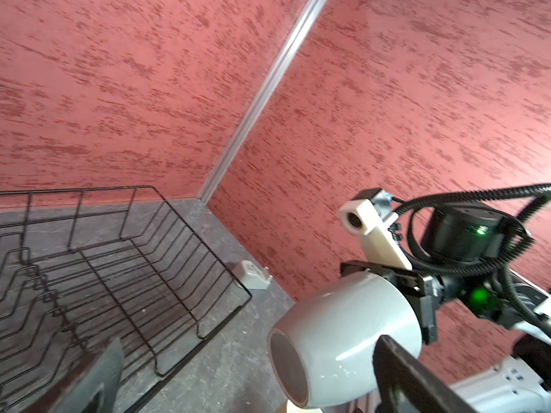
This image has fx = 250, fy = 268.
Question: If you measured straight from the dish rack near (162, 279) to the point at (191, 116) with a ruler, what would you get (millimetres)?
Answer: around 411 mm

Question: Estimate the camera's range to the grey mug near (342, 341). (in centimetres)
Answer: around 18.7 cm

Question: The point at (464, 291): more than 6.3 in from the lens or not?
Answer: yes

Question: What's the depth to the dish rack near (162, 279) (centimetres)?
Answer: around 51.6 cm

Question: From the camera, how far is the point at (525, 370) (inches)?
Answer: around 18.0 in

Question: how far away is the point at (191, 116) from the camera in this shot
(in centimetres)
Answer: around 68.0 cm

